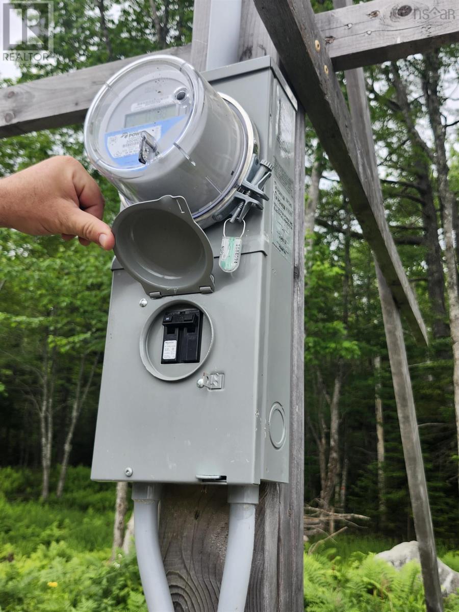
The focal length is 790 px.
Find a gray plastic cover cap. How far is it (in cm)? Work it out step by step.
Pixel: (164, 248)
Opposite edges: (127, 207), (207, 291)
Apparent span = √((207 - 127)² + (291 - 207)²) = 116 px
Actual span ≈ 13.2 cm
Depth = focal length · actual span / apparent span = 790 · 13.2 / 116 = 89.9 cm
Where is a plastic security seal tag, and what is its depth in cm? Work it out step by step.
Pixel: (230, 250)
Opposite edges: (227, 271), (229, 220)
Apparent span = √((229 - 227)² + (271 - 220)²) = 51 px
Actual span ≈ 5.8 cm
Depth = focal length · actual span / apparent span = 790 · 5.8 / 51 = 89.8 cm
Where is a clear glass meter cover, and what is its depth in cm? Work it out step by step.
Pixel: (170, 133)
Opposite edges: (98, 93), (237, 178)
Apparent span = √((237 - 98)² + (178 - 93)²) = 163 px
Actual span ≈ 18.5 cm
Depth = focal length · actual span / apparent span = 790 · 18.5 / 163 = 89.7 cm
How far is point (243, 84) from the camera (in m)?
1.00
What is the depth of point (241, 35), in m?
1.10
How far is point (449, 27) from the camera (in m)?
1.04
